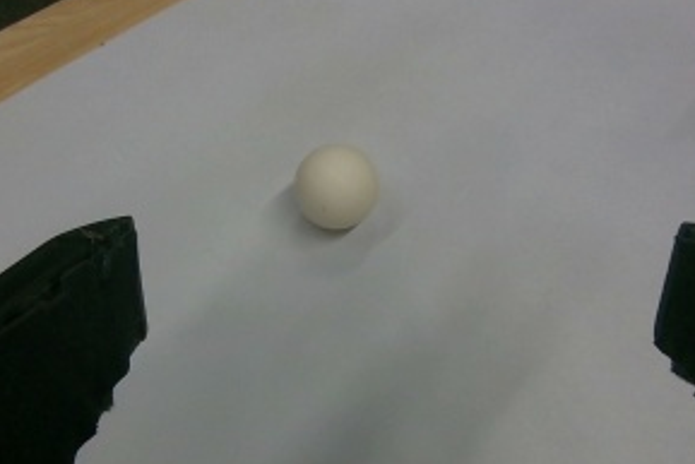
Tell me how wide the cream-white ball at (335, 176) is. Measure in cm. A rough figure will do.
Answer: 4 centimeters
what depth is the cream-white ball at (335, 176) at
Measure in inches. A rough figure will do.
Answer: 9 inches
